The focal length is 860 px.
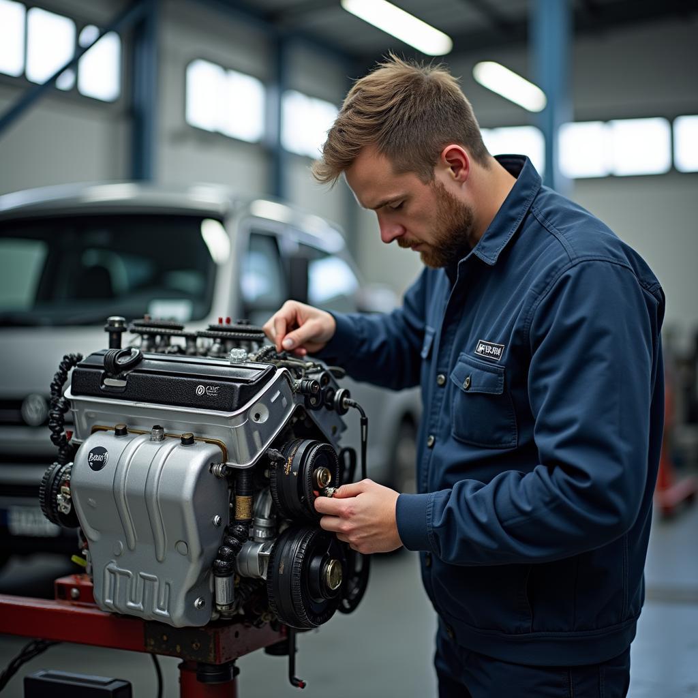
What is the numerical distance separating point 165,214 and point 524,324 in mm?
2727

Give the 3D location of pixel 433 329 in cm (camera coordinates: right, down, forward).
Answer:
(20, -5, 202)

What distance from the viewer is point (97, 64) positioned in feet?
30.5

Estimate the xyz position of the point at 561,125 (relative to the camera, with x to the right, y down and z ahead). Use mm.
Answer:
(1851, -1952, 7465)

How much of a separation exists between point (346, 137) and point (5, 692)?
243 centimetres

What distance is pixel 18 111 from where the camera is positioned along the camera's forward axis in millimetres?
6891

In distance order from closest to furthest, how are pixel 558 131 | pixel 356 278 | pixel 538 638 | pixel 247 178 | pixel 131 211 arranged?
1. pixel 538 638
2. pixel 131 211
3. pixel 356 278
4. pixel 558 131
5. pixel 247 178

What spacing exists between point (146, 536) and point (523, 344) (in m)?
0.80

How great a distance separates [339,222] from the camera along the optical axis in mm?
14344

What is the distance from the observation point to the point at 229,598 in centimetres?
163

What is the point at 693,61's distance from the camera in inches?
489

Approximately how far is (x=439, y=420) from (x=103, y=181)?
854 cm

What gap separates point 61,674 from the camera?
6.12 feet

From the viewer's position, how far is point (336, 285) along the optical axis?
4695 mm

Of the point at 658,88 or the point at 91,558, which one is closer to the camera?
the point at 91,558

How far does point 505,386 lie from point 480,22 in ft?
40.4

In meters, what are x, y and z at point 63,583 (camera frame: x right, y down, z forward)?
(-0.63, 0.52, 1.89)

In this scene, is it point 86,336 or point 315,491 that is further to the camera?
point 86,336

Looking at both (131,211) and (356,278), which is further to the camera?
(356,278)

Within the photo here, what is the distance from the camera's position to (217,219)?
3891 millimetres

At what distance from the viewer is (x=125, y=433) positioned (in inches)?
67.2

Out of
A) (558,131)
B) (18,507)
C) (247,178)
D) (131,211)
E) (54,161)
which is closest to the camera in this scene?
(18,507)

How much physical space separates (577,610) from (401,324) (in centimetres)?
96
